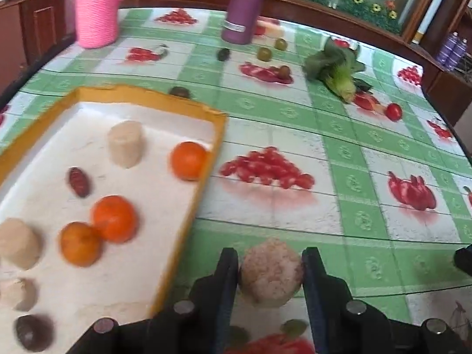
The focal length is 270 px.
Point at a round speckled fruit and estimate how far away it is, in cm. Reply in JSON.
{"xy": [270, 277], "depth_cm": 11.1}
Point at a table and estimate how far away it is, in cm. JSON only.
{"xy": [361, 164], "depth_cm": 32.1}
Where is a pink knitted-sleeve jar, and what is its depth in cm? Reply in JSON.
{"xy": [98, 4], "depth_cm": 28.7}
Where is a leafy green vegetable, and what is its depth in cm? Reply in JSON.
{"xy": [336, 67], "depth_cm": 40.3}
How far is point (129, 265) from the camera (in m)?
0.171
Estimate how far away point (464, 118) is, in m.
1.384
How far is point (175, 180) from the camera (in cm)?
23.0
